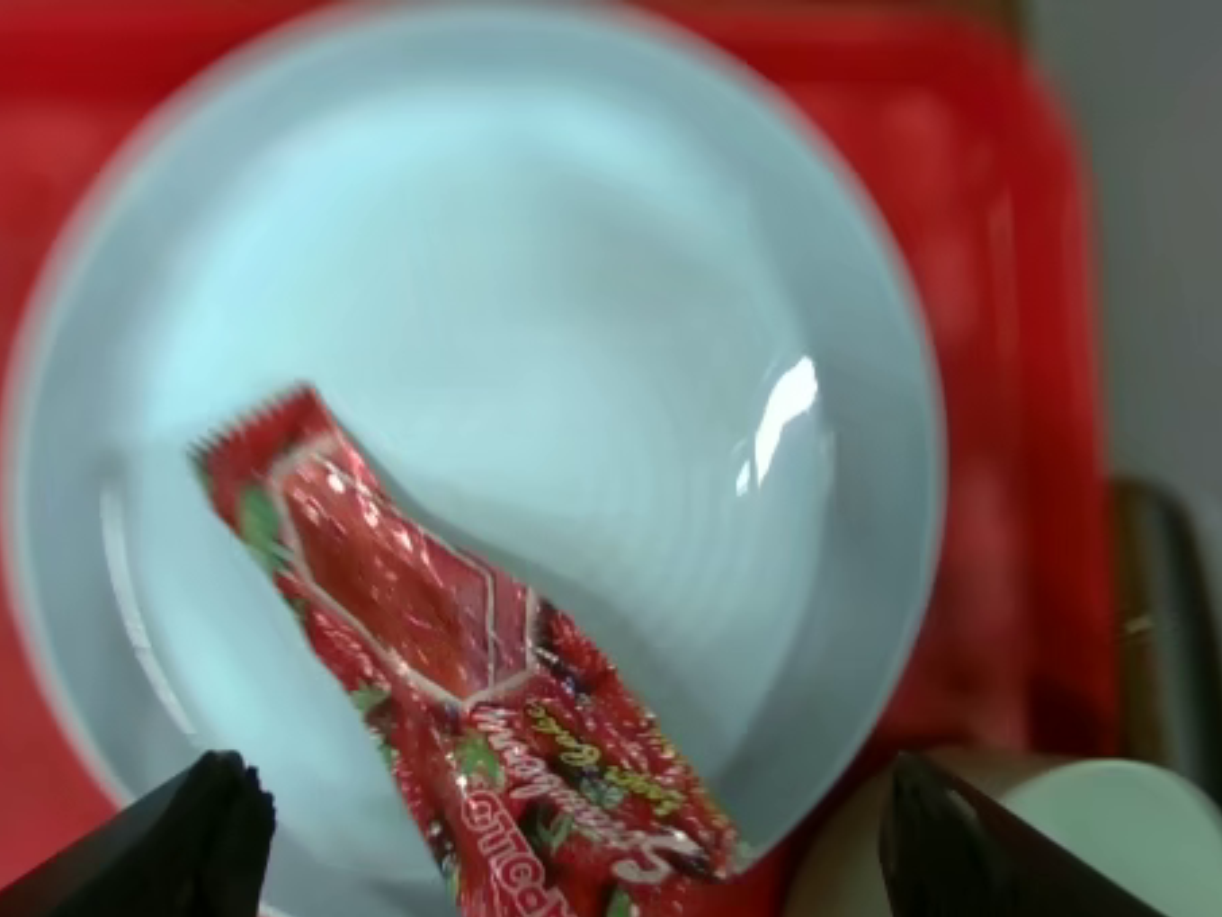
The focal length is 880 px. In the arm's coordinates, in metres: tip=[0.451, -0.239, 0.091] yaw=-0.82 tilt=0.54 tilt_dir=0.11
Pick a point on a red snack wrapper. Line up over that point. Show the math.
Red snack wrapper: pixel (578, 832)
Going straight down, the gripper lands at: (441, 657)
Offset right in the image ≈ 0.027 m
Offset up in the image ≈ -0.034 m
Image right, in the arm's axes = (cos(yaw), sin(yaw)) = (cos(-0.82), sin(-0.82)) = (0.682, -0.731)
Image up, in the arm's axes = (-sin(yaw), cos(yaw)) = (0.731, 0.682)
Move = offset right × image right + offset up × image up = 0.027 × (0.682, -0.731) + (-0.034) × (0.731, 0.682) = (-0.006, -0.043) m
Goal = tip + move = (0.451, -0.239) + (-0.006, -0.043) = (0.445, -0.282) m
Length of the move = √((-0.006)² + (-0.043)²) = 0.043 m
Lined up already (within 0.02 m)? 0.043 ≥ 0.02, so no
